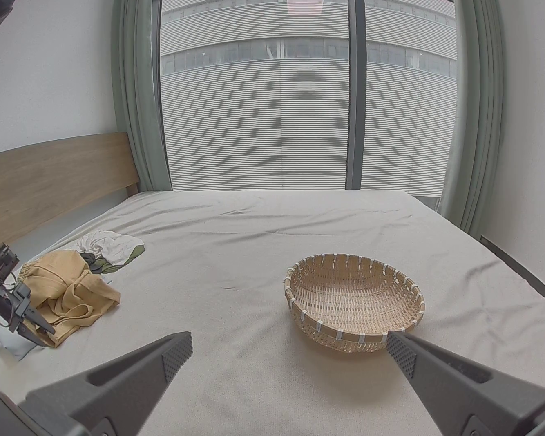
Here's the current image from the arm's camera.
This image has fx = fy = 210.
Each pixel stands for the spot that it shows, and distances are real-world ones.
range the spot at pixel column 342, row 173 to the spot at pixel column 439, row 243 = 0.928 meters
viewer distance to the spot at pixel column 268, row 251 = 0.661 meters
depth of the spot at pixel column 131, row 335 = 0.368 meters
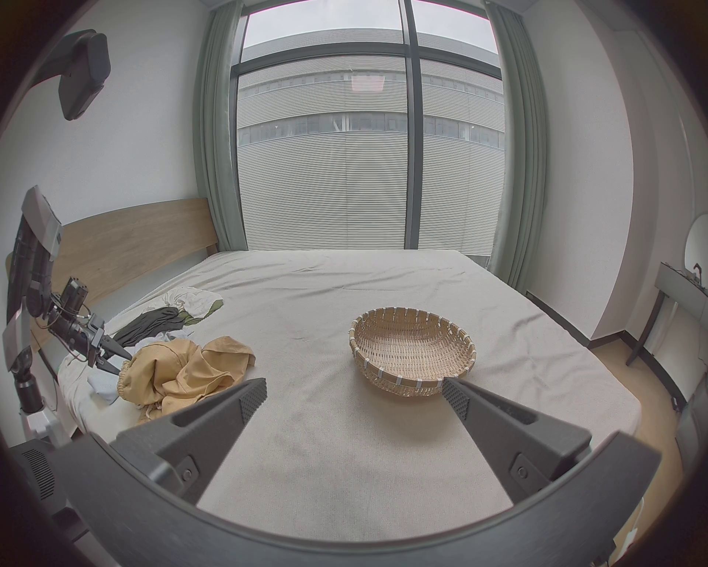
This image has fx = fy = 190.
range the spot at pixel column 335, row 347 to the spot at pixel column 349, row 241 = 1.144 meters
viewer distance to the spot at pixel column 403, row 361 = 0.431 meters
depth of the spot at pixel column 450, row 254 = 1.269 meters
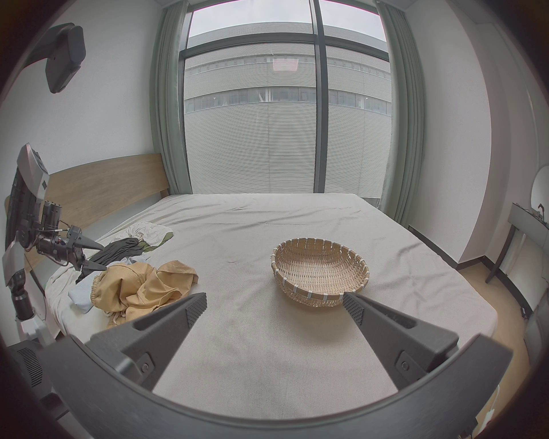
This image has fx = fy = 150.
range the spot at pixel column 233, row 270 to the spot at pixel column 250, row 162 = 1.204 meters
viewer distance to the spot at pixel column 290, row 213 = 0.909 meters
depth of the spot at pixel column 146, row 192 = 1.087 meters
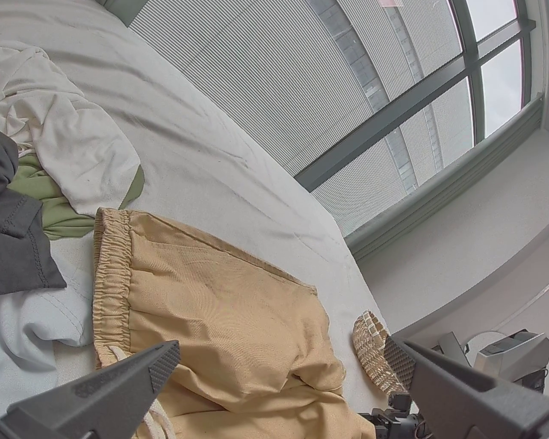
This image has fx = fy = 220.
range the spot at pixel column 236, row 33 to the spot at pixel column 141, row 388 = 1.243 meters
viewer distance to the spot at pixel column 94, row 145 = 0.215 meters
depth of the spot at pixel column 249, row 115 = 1.160 meters
